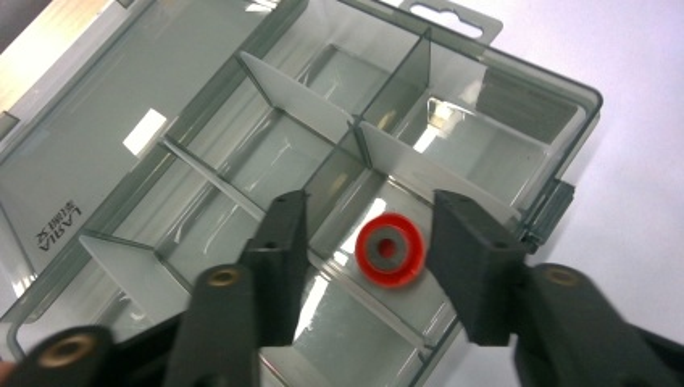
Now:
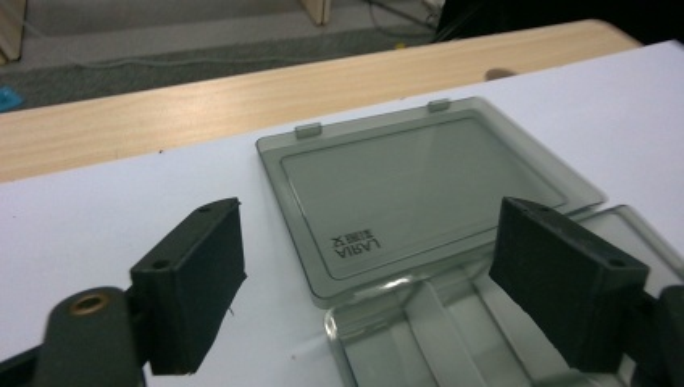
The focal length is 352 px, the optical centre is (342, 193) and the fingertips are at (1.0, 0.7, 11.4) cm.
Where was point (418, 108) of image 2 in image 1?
[109, 9]
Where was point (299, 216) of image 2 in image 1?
[11, 229]
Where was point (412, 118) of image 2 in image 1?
[109, 28]
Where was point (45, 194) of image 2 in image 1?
out of view
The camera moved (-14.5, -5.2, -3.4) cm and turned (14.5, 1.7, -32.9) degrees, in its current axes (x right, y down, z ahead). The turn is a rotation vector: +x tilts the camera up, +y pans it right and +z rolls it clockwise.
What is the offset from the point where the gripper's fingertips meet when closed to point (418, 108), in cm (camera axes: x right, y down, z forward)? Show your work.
In image 1: (109, 9)
Lens distortion: small
Without the rotation = (109, 9) rotated by (-14.5, -1.7, 32.9) degrees = (225, 20)
Disparity in x = 225 − 418 = -193 px
Pixels from centre = 225 − 342 = -117 px
Depth = (focal length × move right − pixels from centre × move ahead) / disparity = (352 × (-14.5) − (-117) × (-3.4)) / (-193) = (-5104 − 397.8) / (-193) = -5501.8 / (-193) = 28.5 cm
Right of the camera = (x − centre x) × depth / focal length = (418 − 342) × 28.5 / 352 = 6.2 cm
Down from the camera = (y − centre y) × depth / focal length = (108 − 193) × 28.5 / 352 = -6.9 cm
From the fingertips = (right, down, depth) − fingertips = (6.2, -6.9, 28.5) − (1.0, 0.7, 11.4) = (5.2, -7.6, 17.1) cm
Between the fingers? no
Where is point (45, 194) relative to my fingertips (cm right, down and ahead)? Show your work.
In image 1: out of view, so can't triangulate
Depth by eye ≈ 22.6 cm
Right of the camera ≈ -19.3 cm
Down from the camera ≈ 0.0 cm
From the fingertips = (right, down, depth) − fingertips = (-19.3, 0.0, 22.6) − (1.0, 0.7, 11.4) = (-20.3, -0.7, 11.2) cm
Between the fingers? no
